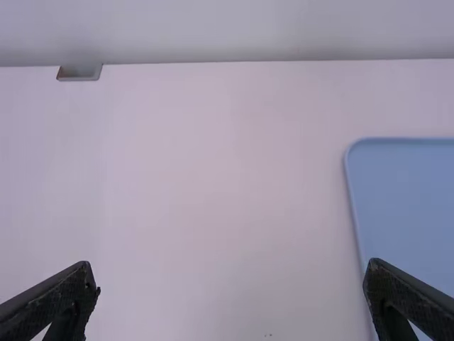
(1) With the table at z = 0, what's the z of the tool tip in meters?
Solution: I'd estimate 0.19 m.
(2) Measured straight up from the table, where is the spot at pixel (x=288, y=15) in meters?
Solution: Its height is 0.05 m.
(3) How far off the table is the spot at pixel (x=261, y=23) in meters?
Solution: It's 0.04 m up.
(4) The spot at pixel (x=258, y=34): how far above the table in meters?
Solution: It's 0.03 m up.
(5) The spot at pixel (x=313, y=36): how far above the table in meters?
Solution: Its height is 0.02 m.
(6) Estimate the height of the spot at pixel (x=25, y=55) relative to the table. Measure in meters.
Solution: It's 0.00 m up.
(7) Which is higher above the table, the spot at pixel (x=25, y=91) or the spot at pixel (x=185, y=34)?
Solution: It's the spot at pixel (x=185, y=34).
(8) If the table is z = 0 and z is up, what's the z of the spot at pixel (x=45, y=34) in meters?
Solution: It's 0.03 m up.
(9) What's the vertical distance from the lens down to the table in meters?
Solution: The camera is at 0.29 m.
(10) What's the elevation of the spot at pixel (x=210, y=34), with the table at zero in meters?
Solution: It's 0.03 m up.
